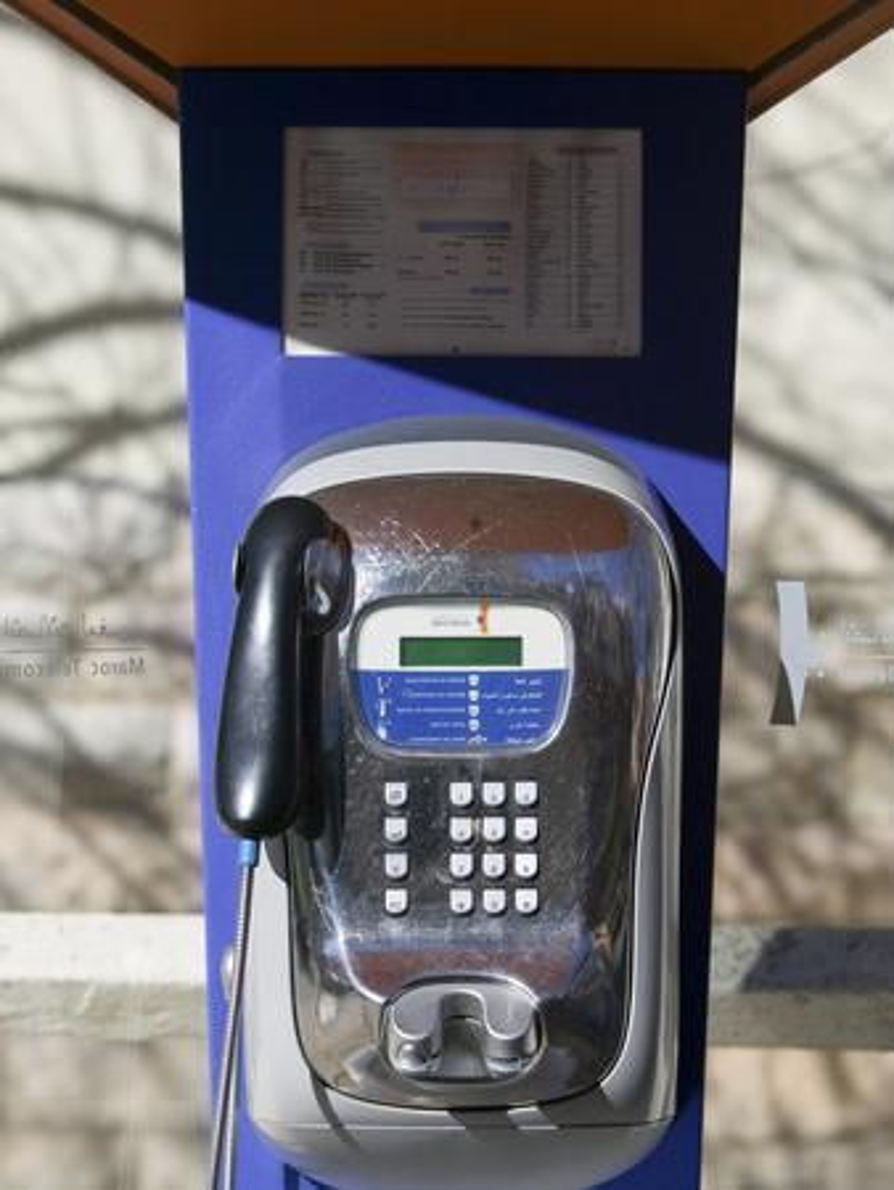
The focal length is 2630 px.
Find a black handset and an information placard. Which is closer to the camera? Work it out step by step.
Black handset: at (279, 667), depth ≈ 158.3 cm
Information placard: at (461, 241), depth ≈ 176.9 cm
Compare the depths: 158.3 < 176.9
Closer: black handset
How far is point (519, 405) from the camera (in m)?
1.757
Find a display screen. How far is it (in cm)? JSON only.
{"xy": [458, 651], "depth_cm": 161.2}
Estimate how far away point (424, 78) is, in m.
1.747
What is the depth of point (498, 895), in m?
1.600
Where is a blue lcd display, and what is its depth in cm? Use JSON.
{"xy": [461, 707], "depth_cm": 161.0}
